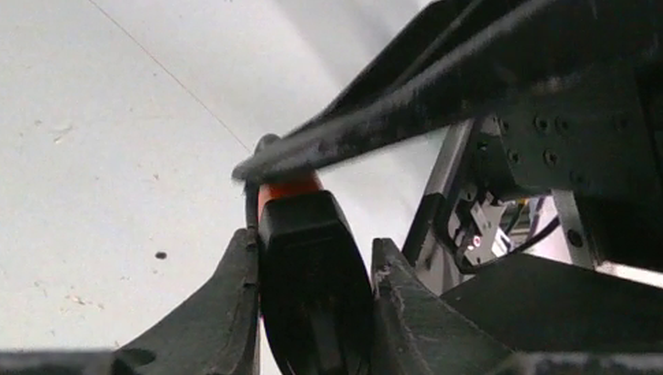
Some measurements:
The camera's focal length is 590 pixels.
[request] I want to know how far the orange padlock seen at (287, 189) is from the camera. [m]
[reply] 0.136m, roughly.
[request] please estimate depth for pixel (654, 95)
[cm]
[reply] About 13.0cm from the camera.
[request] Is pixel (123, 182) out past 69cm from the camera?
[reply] no
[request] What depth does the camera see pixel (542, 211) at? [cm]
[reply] I'd estimate 60.1cm.
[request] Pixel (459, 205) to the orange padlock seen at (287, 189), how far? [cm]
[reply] About 39.3cm.
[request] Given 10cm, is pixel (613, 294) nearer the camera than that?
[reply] no
